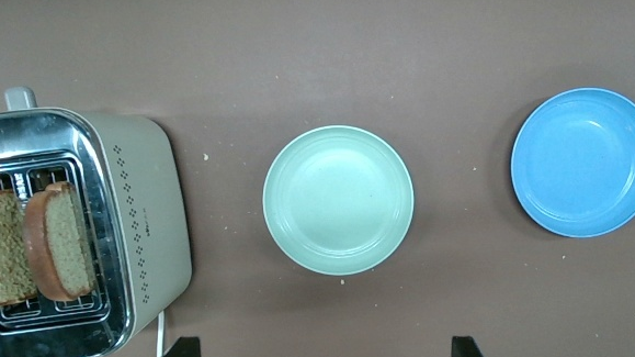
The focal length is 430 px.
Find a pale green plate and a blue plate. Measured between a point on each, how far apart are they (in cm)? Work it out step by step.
Pale green plate: at (338, 200), depth ~ 57.9 cm
Blue plate: at (584, 163), depth ~ 57.4 cm
Offset across the image ~ 33.7 cm
Depth offset = 57.9 - 57.4 = 0.5 cm
Total distance = sqrt(offset across the image**2 + depth offset**2) = sqrt(33.7**2 + 0.5**2) = 33.7 cm
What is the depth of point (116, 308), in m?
0.416
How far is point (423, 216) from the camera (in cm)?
58.9
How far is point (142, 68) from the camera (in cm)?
56.5
